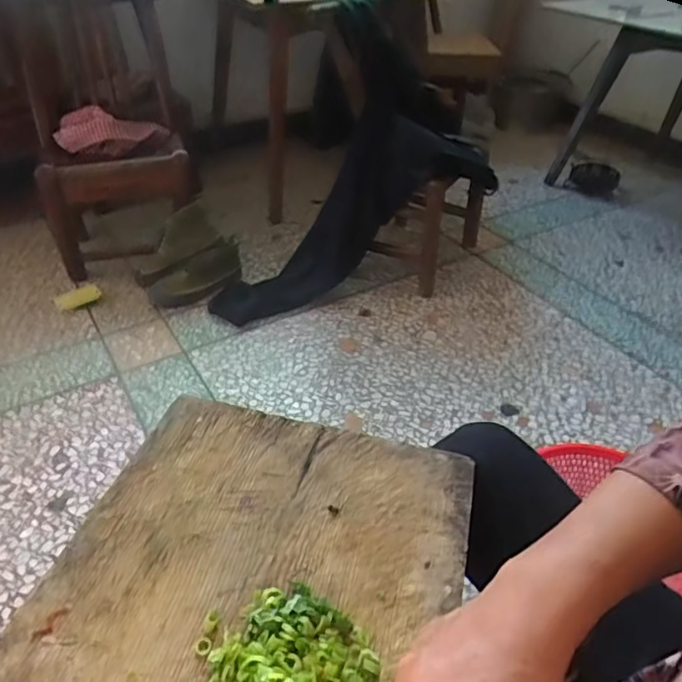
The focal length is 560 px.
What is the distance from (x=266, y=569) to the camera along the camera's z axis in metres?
0.467

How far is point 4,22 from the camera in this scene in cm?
141.0

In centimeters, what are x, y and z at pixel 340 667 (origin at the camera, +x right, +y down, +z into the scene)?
(0.0, 23.1, 39.3)

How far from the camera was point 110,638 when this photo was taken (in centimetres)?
41.5

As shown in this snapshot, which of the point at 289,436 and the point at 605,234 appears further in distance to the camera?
the point at 605,234

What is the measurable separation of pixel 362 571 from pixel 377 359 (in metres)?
0.795

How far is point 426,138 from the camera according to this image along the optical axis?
121.0cm

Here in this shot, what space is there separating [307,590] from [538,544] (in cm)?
20.0

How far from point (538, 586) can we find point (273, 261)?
131.8 centimetres

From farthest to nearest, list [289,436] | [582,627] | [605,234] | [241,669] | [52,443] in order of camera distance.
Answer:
1. [605,234]
2. [52,443]
3. [289,436]
4. [241,669]
5. [582,627]

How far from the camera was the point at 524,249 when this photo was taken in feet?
5.121

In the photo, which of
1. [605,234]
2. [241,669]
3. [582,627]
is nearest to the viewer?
[582,627]

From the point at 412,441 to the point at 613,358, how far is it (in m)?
0.523

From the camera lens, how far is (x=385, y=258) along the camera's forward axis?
144.2 centimetres

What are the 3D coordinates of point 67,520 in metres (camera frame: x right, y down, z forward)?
(-0.459, 0.302, 0.936)

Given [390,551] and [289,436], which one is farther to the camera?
[289,436]

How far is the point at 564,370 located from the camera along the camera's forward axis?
1.228m

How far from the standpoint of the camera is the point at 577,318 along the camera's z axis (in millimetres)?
1361

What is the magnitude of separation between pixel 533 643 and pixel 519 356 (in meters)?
1.033

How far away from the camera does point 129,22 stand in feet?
4.902

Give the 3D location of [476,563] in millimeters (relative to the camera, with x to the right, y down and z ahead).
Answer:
(142, 233, 584)

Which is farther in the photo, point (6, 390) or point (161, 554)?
point (6, 390)

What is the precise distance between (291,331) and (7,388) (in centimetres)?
60.7
